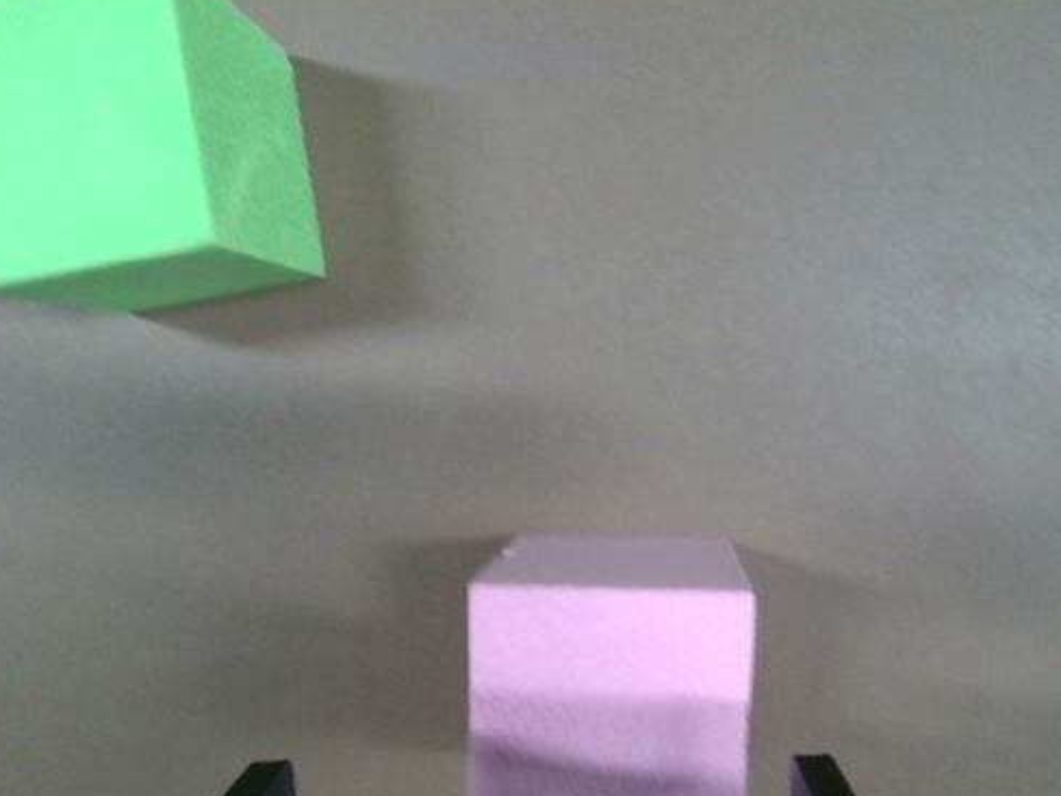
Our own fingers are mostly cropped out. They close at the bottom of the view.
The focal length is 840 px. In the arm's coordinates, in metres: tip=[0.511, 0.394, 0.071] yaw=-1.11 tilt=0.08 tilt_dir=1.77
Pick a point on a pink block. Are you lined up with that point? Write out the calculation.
Pink block: at (610, 697)
Going straight down, the gripper lands at: (546, 768)
Gap right in the image ≈ 0.012 m
Gap up in the image ≈ 0.016 m
Image right, in the arm's axes = (cos(yaw), sin(yaw)) = (cos(-1.11), sin(-1.11)) = (0.445, -0.896)
Image up, in the arm's axes = (-sin(yaw), cos(yaw)) = (0.896, 0.445)
Move = gap right × image right + gap up × image up = 0.012 × (0.445, -0.896) + 0.016 × (0.896, 0.445) = (0.020, -0.004) m
New position = tip + move = (0.511, 0.394) + (0.020, -0.004) = (0.531, 0.390) m
Length of the move = √(0.020² + (-0.004)²) = 0.02040 m
Lined up (within 0.02 m)? 0.02040 ≥ 0.02, so no
